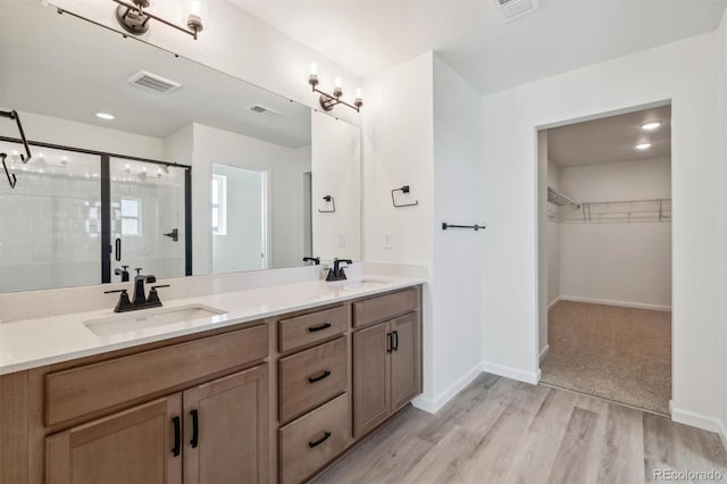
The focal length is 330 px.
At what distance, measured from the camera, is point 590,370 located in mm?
2916

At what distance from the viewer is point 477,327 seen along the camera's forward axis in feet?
9.64

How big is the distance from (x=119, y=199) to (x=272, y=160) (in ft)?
2.95

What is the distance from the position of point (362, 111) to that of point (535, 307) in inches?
84.7

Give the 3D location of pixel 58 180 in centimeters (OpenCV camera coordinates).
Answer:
(-122, -25, 133)

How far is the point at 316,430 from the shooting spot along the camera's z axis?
1576 millimetres

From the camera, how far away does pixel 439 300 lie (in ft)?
7.87

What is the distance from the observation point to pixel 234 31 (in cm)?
189

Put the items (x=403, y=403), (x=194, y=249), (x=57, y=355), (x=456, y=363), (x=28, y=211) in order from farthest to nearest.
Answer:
(x=456, y=363) → (x=403, y=403) → (x=194, y=249) → (x=28, y=211) → (x=57, y=355)

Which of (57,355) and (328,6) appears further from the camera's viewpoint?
(328,6)

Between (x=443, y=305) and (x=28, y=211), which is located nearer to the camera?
(x=28, y=211)

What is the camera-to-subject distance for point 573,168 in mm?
6039

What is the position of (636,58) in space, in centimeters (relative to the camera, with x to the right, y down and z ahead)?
(191, -128, 233)

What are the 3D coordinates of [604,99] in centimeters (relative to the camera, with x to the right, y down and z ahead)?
(178, -105, 245)

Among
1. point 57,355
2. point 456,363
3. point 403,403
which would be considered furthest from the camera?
point 456,363

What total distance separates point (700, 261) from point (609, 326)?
267cm

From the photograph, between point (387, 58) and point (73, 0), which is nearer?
point (73, 0)

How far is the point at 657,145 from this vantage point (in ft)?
15.1

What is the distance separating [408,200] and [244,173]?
1.14m

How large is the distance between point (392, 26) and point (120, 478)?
248 cm

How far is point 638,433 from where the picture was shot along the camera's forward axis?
2.04 metres

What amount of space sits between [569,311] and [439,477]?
455 centimetres

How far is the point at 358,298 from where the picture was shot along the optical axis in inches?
71.8
